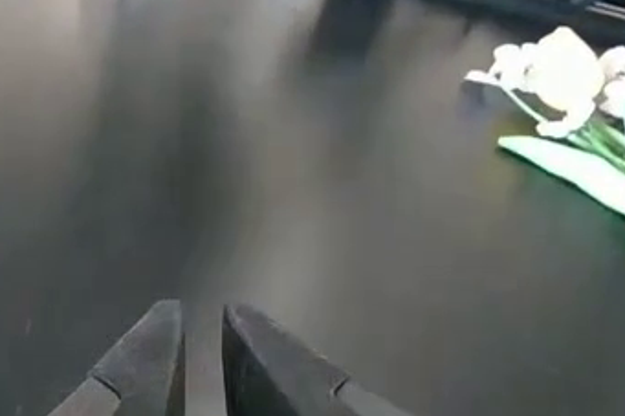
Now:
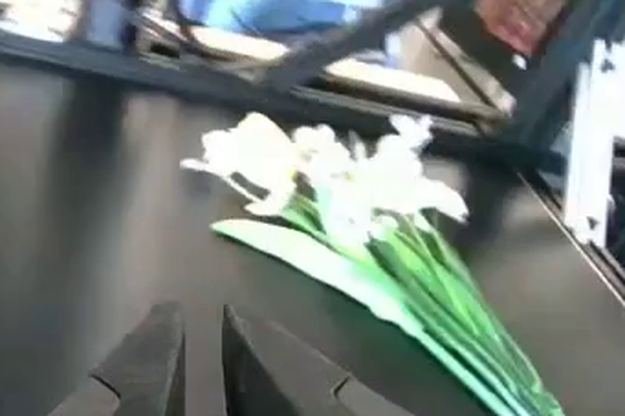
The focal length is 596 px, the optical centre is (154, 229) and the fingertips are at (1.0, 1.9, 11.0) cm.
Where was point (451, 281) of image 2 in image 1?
out of view
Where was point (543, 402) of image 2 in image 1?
out of view
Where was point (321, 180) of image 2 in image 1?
out of view
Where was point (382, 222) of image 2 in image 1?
out of view
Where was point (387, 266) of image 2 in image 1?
out of view
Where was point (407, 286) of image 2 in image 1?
out of view
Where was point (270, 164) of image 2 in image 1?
[572, 84]
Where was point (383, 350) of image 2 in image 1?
out of view
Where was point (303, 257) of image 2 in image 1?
[598, 184]
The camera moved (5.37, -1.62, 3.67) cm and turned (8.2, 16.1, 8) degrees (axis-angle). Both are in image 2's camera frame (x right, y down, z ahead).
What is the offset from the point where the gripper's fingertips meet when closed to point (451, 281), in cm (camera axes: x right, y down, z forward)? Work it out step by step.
In image 1: out of view, so can't triangulate
Estimated depth ≈ 30.0 cm
Right of the camera ≈ 15.1 cm
Down from the camera ≈ 2.6 cm
Offset = (right, down, depth) − fingertips = (15.1, 2.6, 30.0) − (1.0, 1.9, 11.0) = (14.1, 0.7, 19.0) cm
Between the fingers? no
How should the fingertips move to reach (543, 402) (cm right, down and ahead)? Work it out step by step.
In image 1: out of view, so can't triangulate
Estimated depth ≈ 26.4 cm
Right of the camera ≈ 17.5 cm
Down from the camera ≈ 7.8 cm
Offset = (right, down, depth) − fingertips = (17.5, 7.8, 26.4) − (1.0, 1.9, 11.0) = (16.5, 5.9, 15.4) cm
Between the fingers? no
